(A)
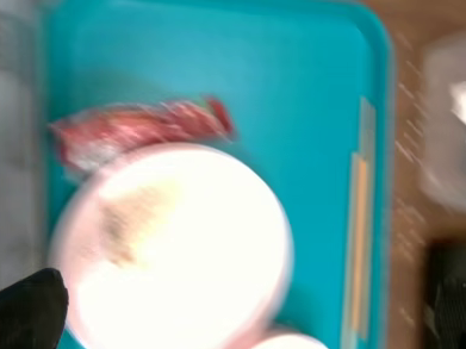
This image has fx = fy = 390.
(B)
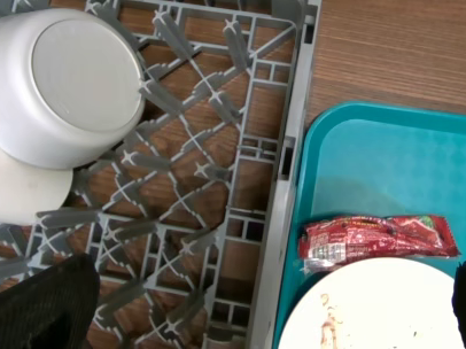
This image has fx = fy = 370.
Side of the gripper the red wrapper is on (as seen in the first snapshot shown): left
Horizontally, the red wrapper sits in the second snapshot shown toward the right.
